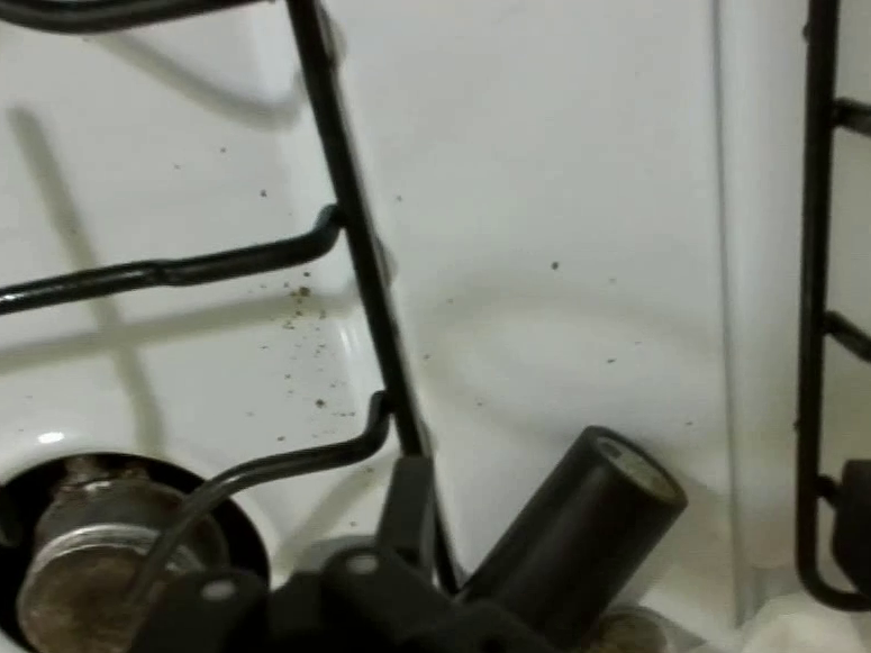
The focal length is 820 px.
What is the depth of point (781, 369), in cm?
26.1
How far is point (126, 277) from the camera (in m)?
0.206
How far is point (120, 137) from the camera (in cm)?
22.9
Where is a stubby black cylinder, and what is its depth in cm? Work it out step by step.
Location: (600, 513)
Edge pixels: (526, 504), (626, 581)
Size in pixels = sqrt((626 - 526)^2 + (581 - 504)^2) = 126 px
Actual size ≈ 4.0 cm
Depth = focal length * actual size / size in pixels = 820 * 4.0 / 126 = 26.0 cm
